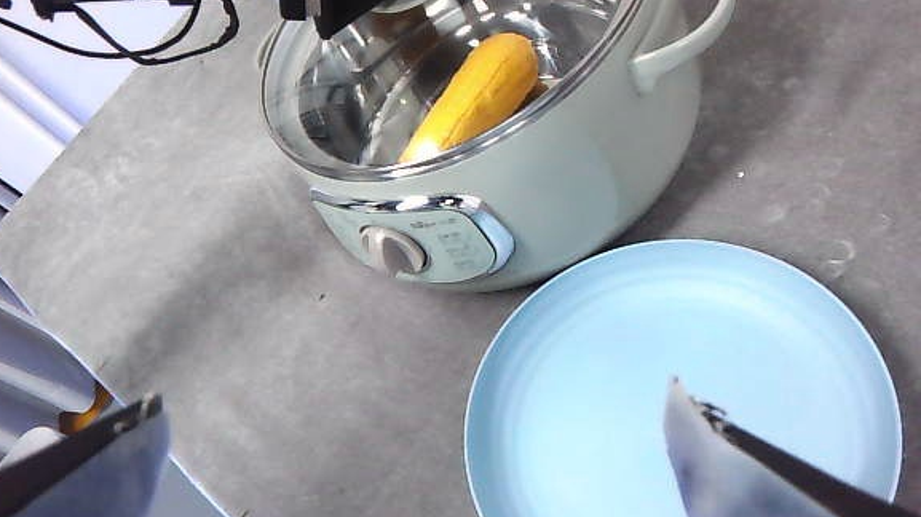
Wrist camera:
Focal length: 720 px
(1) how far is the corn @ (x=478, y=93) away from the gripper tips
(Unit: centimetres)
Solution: 33.1cm
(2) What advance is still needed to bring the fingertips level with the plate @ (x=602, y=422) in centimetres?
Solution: 21.1cm
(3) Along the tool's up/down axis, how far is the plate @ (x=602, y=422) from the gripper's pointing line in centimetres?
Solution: 13.7cm down
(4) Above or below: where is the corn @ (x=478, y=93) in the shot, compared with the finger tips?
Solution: above
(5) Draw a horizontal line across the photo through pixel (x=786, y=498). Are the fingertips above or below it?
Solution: above
